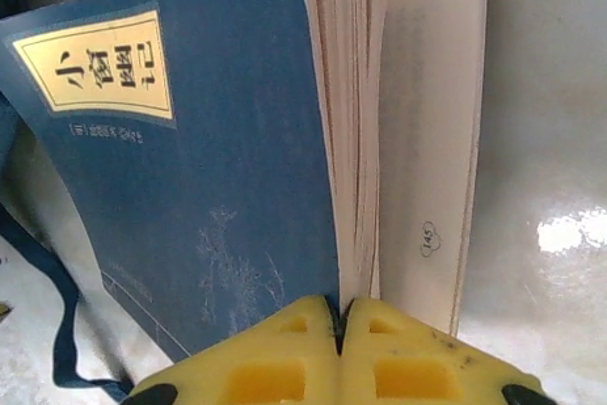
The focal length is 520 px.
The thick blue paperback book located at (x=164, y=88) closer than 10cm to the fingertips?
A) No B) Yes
B

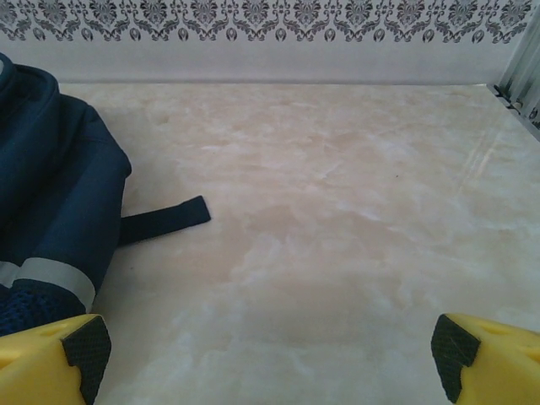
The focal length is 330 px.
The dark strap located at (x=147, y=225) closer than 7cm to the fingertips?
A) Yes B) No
B

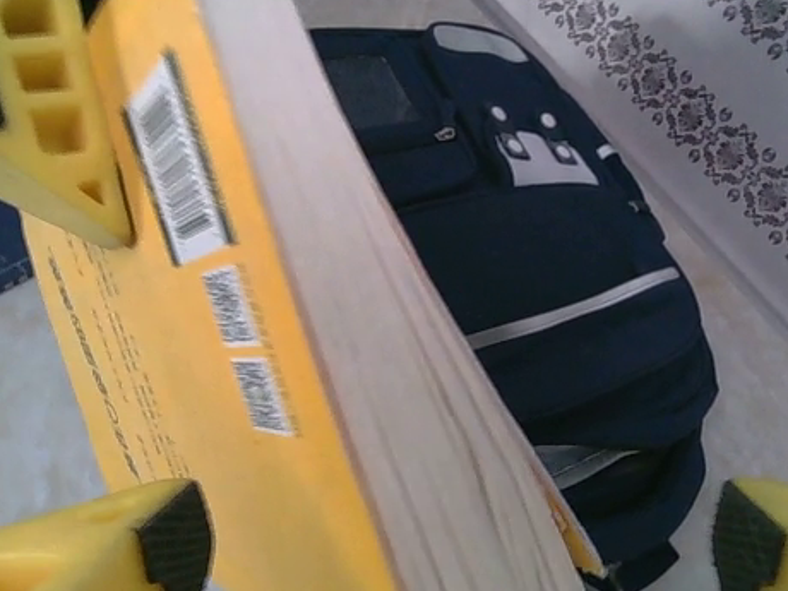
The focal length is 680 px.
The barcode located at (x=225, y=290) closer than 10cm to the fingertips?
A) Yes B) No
A

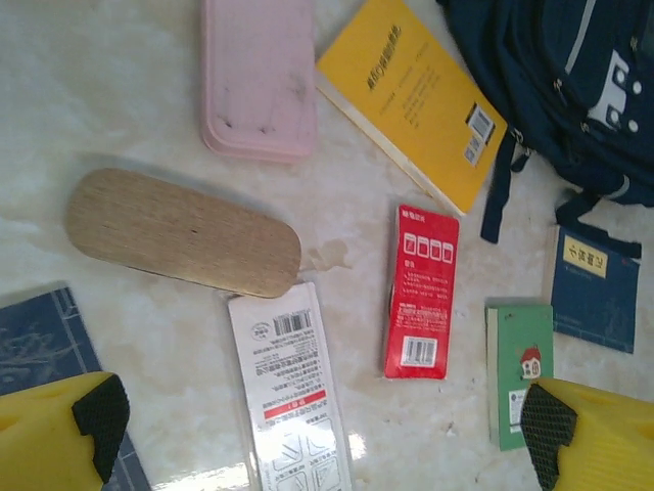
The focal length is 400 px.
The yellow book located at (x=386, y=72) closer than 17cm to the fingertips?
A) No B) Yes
A

